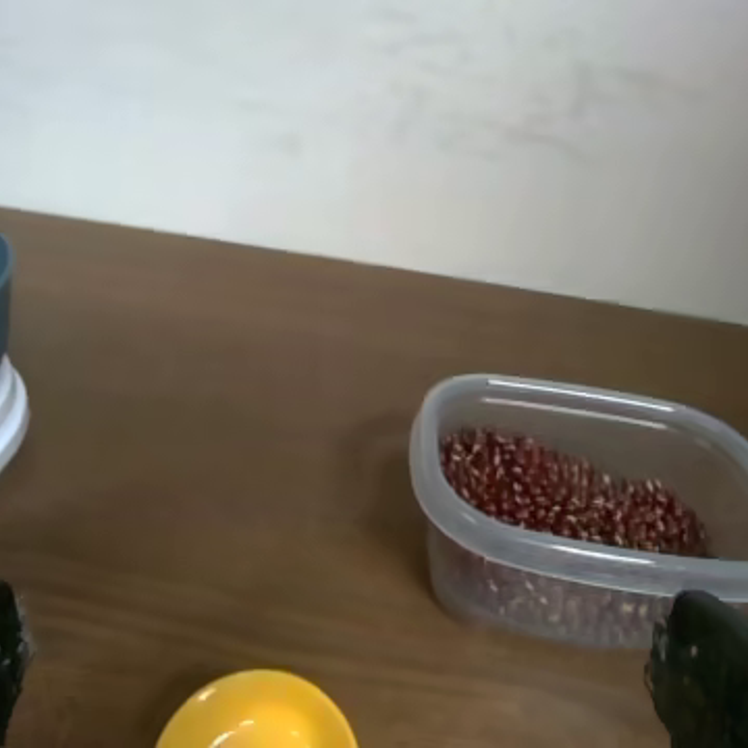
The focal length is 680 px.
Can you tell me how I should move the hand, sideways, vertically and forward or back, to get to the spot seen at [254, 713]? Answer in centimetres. 3.1 centimetres left, 12.4 centimetres down, 8.4 centimetres forward
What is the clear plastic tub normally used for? storing food
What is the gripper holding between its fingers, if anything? nothing
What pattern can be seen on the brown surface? wood grain
